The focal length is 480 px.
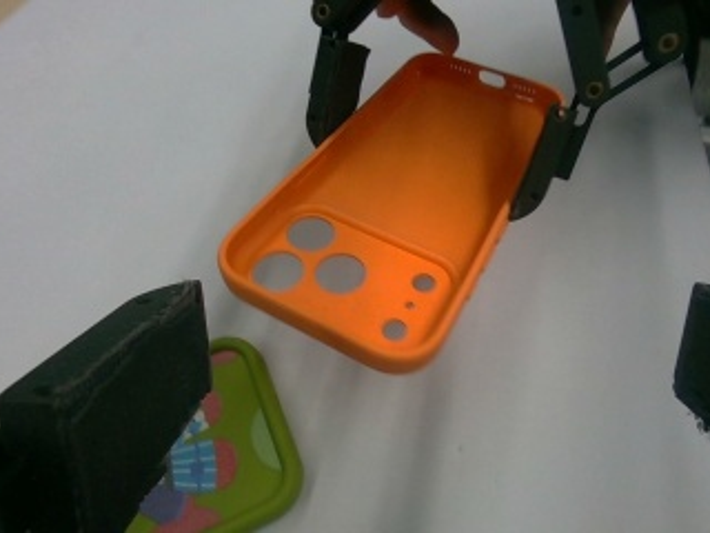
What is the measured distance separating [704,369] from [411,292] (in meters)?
0.088

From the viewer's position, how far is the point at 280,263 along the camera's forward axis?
160mm

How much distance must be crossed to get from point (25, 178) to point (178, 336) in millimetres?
265

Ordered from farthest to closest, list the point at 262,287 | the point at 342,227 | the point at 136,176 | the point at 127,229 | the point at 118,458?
the point at 136,176
the point at 127,229
the point at 342,227
the point at 262,287
the point at 118,458

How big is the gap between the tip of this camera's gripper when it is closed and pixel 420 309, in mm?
39

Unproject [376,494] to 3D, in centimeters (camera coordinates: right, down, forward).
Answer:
(0.8, 8.6, 18.2)

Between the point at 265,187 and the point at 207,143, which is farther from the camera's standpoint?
the point at 207,143

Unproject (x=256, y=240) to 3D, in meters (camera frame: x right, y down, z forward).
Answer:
(-0.032, -0.009, 0.163)

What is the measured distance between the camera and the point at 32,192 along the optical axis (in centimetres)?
27.9

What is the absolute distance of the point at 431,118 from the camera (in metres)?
0.205

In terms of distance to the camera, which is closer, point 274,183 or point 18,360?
point 18,360

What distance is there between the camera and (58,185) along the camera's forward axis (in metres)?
0.281

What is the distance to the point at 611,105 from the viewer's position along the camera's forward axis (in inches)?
11.88

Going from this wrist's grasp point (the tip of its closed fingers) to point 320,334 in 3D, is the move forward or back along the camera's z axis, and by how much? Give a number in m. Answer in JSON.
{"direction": "forward", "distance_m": 0.031}

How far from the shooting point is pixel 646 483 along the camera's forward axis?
6.96 inches

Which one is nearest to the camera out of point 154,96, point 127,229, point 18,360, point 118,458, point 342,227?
point 118,458

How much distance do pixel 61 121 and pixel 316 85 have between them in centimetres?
21.6

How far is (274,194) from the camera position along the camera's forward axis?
0.163 metres

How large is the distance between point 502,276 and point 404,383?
0.242 ft

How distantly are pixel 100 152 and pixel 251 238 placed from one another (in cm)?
18.5

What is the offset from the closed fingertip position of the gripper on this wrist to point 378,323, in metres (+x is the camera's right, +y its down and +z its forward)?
(-0.013, 0.011, 0.036)

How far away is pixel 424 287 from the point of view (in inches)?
6.08

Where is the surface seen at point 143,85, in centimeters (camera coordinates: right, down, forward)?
(-13.9, -12.0, 32.9)

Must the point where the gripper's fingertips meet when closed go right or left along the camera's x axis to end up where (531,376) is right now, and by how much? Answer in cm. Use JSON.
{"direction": "right", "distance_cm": 5.6}

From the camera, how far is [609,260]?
23.5 centimetres

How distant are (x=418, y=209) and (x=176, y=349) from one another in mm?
113

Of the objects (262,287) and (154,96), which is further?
(154,96)
